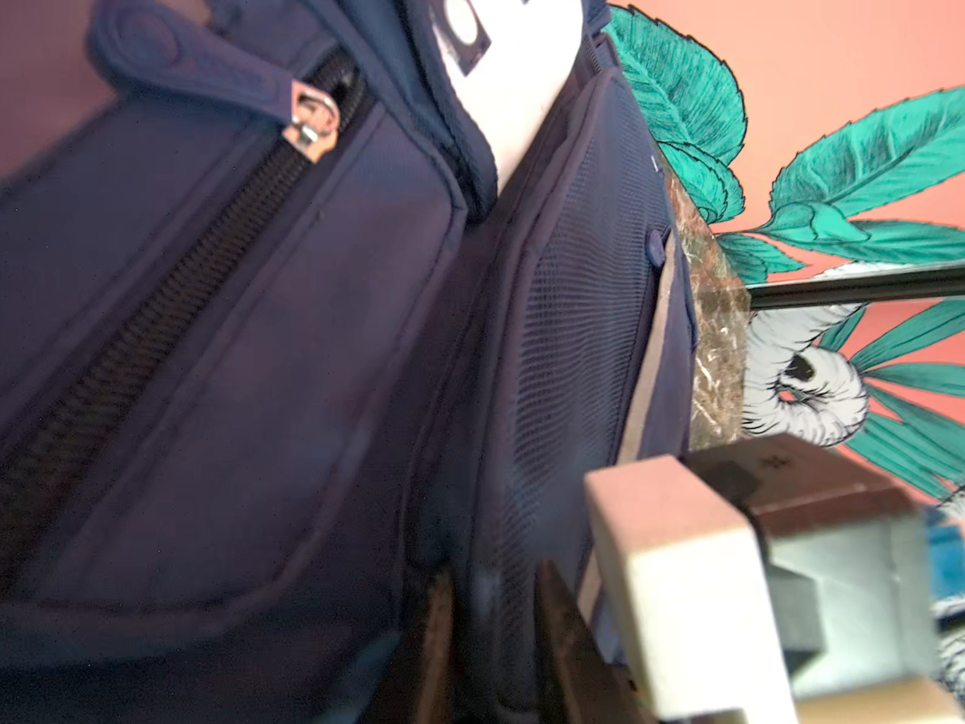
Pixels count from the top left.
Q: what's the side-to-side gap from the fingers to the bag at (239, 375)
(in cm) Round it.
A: Left by 4 centimetres.
